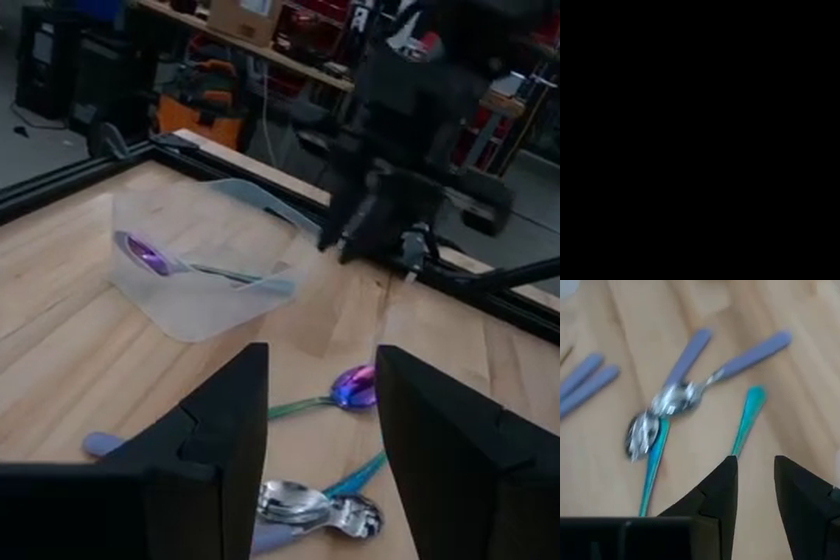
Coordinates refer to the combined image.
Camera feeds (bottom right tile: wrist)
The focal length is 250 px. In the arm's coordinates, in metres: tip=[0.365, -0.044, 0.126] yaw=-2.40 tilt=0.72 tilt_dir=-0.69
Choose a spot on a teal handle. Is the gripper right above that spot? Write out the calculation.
Teal handle: at (749, 414)
Where the gripper would land: (764, 490)
Offset right in the image ≈ -0.012 m
Offset up in the image ≈ 0.075 m
Image right, in the arm's axes = (cos(yaw), sin(yaw)) = (cos(-2.40), sin(-2.40)) = (-0.737, -0.675)
Image up, in the arm's axes = (-sin(yaw), cos(yaw)) = (0.675, -0.737)
Move = offset right · image right + offset up · image up = -0.012 · (-0.737, -0.675) + 0.075 · (0.675, -0.737) = (0.059, -0.047) m
New position = tip + move = (0.365, -0.044) + (0.059, -0.047) = (0.424, -0.091) m
Length of the move = √(0.059² + (-0.047)²) = 0.075 m
Lined up (within 0.02 m)? 0.075 ≥ 0.02, so no
